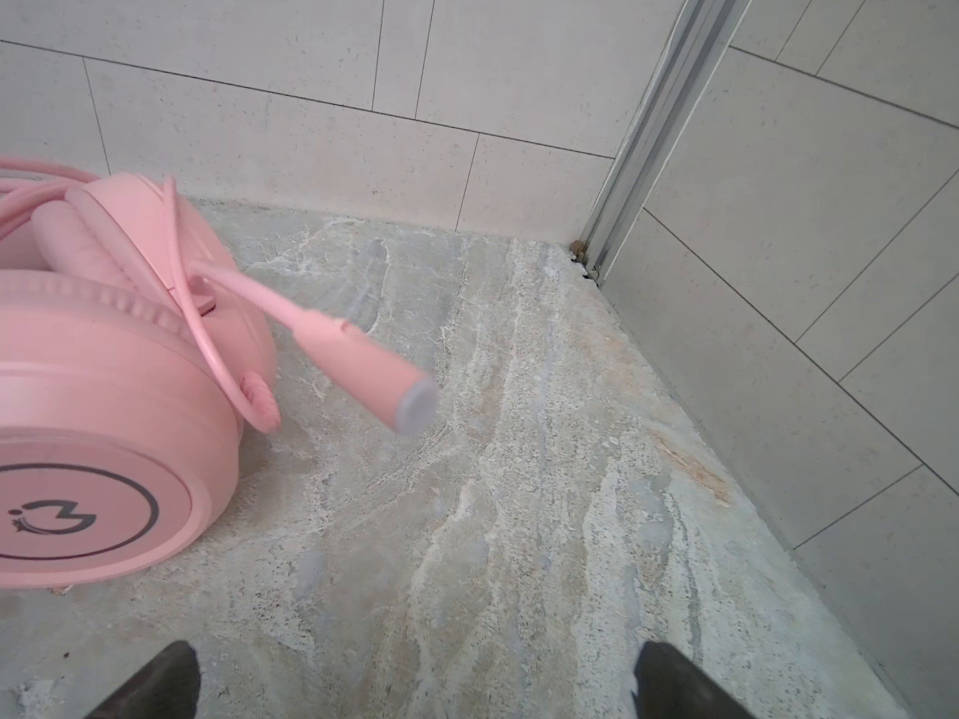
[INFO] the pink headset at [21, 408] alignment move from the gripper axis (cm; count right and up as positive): (-9.0, 4.1)
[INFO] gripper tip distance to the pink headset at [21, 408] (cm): 10.5
